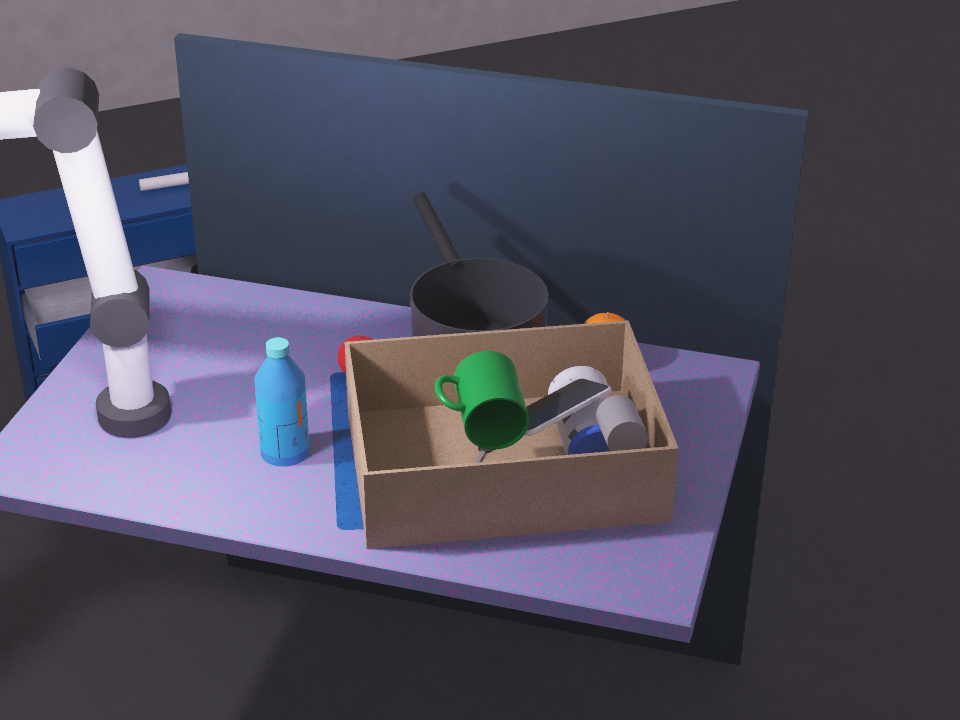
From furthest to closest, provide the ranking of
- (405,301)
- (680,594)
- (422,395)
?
1. (405,301)
2. (422,395)
3. (680,594)

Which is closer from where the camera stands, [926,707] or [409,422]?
[409,422]

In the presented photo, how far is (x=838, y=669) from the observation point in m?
3.210

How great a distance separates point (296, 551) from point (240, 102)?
0.922 m

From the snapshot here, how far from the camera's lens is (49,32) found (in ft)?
16.121

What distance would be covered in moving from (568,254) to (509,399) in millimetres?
662

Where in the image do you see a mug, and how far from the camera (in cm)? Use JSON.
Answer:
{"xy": [482, 387], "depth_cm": 223.4}

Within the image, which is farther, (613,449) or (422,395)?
(422,395)

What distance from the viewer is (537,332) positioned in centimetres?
243.2

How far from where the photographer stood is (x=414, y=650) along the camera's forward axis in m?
3.247

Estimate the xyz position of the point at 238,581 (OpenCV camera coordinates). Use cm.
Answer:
(-47.2, 43.3, 340.3)

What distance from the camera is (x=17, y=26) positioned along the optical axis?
4.868 metres

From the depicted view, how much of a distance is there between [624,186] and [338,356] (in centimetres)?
55.1

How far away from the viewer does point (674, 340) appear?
2865mm

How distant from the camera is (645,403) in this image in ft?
7.718

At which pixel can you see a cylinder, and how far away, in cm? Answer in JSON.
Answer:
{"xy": [621, 424], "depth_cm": 221.4}

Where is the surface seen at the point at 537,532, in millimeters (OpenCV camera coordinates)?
(74, 223, 2250)

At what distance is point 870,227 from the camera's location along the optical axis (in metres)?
4.558

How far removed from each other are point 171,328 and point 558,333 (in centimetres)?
61.6
